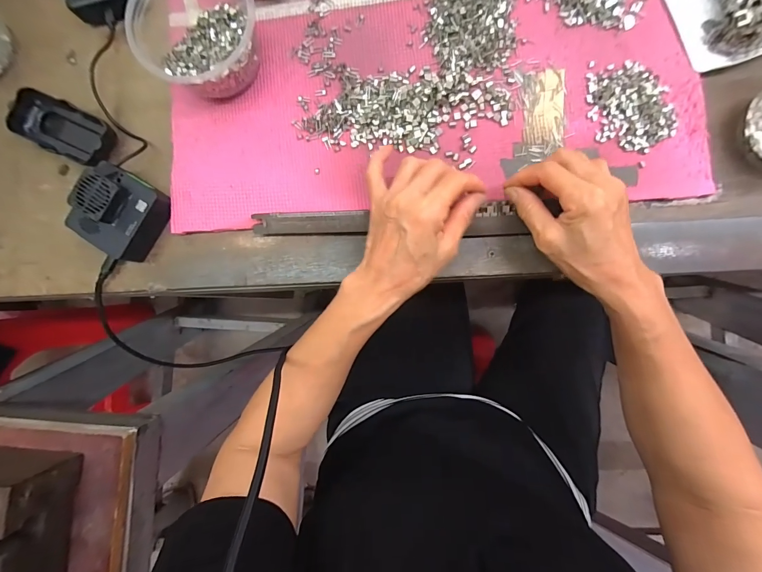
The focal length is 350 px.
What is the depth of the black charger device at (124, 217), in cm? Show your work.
Opposite edges: (74, 185), (158, 238)
True size: about 10.0 cm
Apparent size = sqrt((158 - 74)^2 + (238 - 185)^2) = 99 px
Depth = focal length * true size / apparent size = 350 * 10.0 / 99 = 35.4 cm
